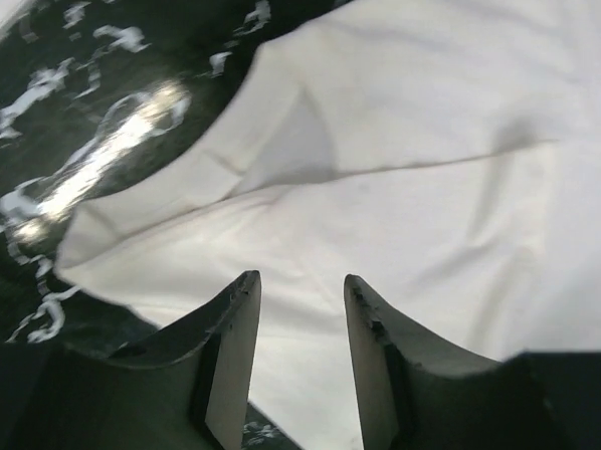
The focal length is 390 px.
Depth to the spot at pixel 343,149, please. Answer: Approximately 24.4 cm.
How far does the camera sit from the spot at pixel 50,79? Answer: Somewhere near 20.7 cm.
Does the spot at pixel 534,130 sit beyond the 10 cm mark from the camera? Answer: yes
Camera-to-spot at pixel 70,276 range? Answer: 23.8 cm or so.
